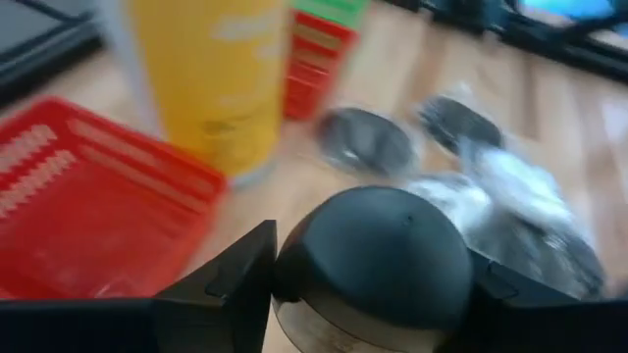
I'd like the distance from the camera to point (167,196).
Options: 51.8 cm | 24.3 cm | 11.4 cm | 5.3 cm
24.3 cm
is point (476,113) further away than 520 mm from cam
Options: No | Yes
No
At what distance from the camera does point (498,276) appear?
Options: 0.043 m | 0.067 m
0.067 m
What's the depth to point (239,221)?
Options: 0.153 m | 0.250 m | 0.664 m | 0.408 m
0.250 m
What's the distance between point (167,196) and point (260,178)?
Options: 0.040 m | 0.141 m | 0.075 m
0.075 m
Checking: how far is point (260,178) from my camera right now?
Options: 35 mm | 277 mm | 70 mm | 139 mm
277 mm
